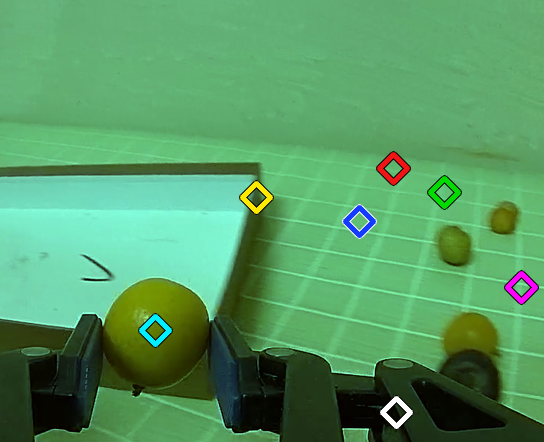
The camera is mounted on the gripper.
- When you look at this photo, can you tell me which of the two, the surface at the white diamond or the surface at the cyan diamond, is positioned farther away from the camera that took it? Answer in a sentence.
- Between the surface at the white diamond and the surface at the cyan diamond, the greater distance from the camera belongs to the surface at the cyan diamond.
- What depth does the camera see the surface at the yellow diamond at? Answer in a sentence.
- The camera is separated from the surface at the yellow diamond by 41.9 centimeters.
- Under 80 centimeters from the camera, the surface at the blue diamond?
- yes
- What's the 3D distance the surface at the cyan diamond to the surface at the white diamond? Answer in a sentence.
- A string stretched from the surface at the cyan diamond to the surface at the white diamond would measure 6.8 centimeters.
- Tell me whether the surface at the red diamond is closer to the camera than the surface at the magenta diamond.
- no
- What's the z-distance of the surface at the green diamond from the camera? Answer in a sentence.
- The z-distance from the camera to the surface at the green diamond is 46.8 centimeters.
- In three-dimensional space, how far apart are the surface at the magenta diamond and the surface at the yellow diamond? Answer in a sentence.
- The real-world distance between the surface at the magenta diamond and the surface at the yellow diamond is approximately 21.2 centimeters.
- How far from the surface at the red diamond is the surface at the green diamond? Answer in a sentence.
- Measured point to point, the surface at the green diamond and the surface at the red diamond are 6.3 centimeters apart.
